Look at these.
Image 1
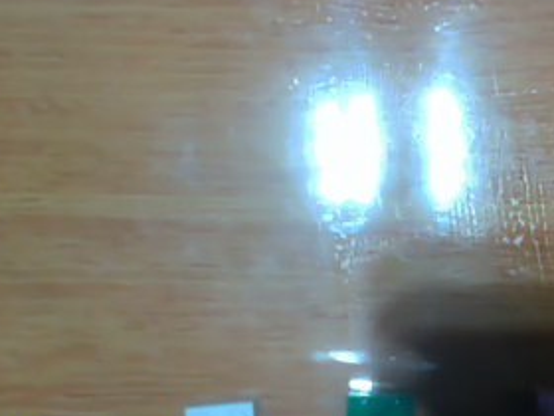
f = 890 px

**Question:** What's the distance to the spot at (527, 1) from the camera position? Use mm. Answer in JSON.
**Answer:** {"answer_mm": 216}

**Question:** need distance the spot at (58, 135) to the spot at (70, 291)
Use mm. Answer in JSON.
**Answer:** {"answer_mm": 39}

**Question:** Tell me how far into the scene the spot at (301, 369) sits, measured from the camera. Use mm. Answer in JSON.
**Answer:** {"answer_mm": 224}

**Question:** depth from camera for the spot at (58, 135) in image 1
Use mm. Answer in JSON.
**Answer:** {"answer_mm": 234}

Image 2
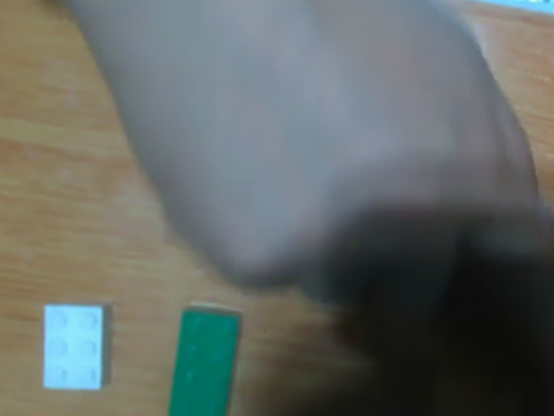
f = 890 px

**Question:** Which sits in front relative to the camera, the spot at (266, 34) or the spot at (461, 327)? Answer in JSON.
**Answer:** {"answer": "spot at (266, 34)"}

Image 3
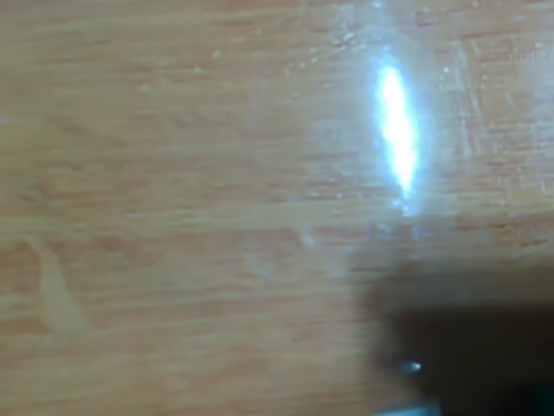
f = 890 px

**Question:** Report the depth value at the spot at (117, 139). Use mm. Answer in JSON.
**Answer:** {"answer_mm": 223}

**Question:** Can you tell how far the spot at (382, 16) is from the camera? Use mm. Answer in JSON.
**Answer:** {"answer_mm": 213}

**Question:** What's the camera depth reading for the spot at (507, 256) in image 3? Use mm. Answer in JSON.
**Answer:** {"answer_mm": 208}

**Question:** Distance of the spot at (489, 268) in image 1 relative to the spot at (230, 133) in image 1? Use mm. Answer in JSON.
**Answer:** {"answer_mm": 73}

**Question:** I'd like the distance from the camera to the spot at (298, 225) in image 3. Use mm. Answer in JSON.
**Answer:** {"answer_mm": 216}

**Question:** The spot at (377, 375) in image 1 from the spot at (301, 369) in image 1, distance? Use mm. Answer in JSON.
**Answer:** {"answer_mm": 19}

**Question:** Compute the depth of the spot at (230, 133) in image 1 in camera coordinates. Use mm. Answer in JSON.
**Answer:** {"answer_mm": 227}

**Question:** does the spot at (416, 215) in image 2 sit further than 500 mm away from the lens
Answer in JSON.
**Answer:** {"answer": false}

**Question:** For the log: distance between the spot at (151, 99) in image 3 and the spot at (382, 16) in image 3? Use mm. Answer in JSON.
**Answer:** {"answer_mm": 58}

